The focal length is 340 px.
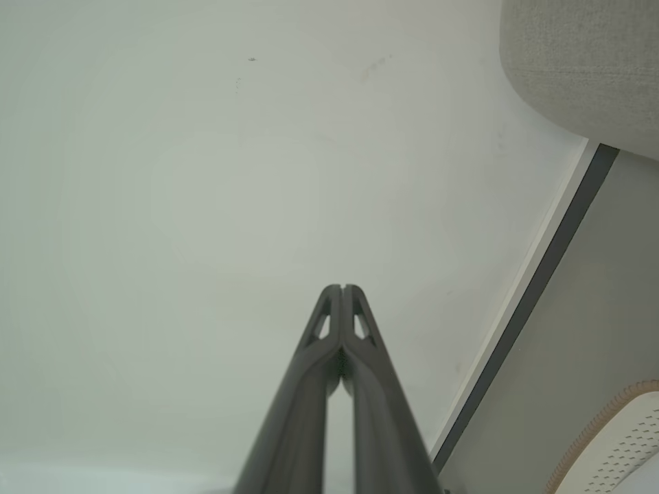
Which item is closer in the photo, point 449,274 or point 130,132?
point 130,132

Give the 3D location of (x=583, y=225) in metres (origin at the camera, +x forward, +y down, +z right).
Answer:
(0.573, -0.040, 0.454)

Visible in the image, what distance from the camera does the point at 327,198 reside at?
21.85 inches

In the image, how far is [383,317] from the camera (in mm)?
644

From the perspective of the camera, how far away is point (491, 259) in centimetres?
59.8

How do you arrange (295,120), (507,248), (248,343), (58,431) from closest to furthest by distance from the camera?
(295,120) < (507,248) < (248,343) < (58,431)

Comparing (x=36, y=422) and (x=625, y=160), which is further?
(x=36, y=422)

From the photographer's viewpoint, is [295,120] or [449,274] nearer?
[295,120]

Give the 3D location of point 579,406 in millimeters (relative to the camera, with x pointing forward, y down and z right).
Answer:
(533, 277, 435)

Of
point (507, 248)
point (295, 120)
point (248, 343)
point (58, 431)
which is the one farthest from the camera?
point (58, 431)

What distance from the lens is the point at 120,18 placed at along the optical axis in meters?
0.463

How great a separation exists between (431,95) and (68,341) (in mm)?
812

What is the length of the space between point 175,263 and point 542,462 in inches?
31.04

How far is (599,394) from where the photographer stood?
0.497m

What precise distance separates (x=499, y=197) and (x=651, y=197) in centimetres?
21.7

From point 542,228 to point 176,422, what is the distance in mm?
885

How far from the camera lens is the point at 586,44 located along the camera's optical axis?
22.3cm

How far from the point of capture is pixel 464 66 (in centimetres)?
47.6

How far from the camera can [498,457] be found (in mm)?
710

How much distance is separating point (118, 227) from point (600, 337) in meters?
0.830

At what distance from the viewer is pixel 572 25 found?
23.2cm

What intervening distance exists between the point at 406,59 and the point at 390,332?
470 millimetres

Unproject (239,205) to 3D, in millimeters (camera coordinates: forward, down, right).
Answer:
(563, -68, -148)
